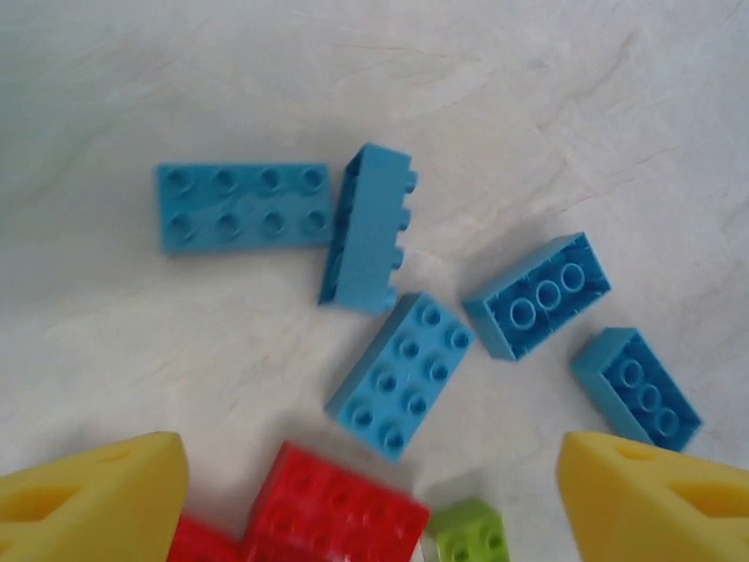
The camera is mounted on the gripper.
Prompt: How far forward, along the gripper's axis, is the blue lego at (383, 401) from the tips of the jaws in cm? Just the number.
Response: 7.4

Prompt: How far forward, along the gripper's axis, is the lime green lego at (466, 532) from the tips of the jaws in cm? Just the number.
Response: 5.6

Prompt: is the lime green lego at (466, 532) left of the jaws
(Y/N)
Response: N

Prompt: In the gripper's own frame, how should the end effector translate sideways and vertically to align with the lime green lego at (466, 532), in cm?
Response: right by 4.0, then down by 10.3

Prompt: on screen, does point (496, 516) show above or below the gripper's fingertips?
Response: below

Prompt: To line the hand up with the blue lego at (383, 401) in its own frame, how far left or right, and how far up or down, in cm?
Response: right by 0.5, then down by 4.9

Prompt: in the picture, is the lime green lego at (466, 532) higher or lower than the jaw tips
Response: lower

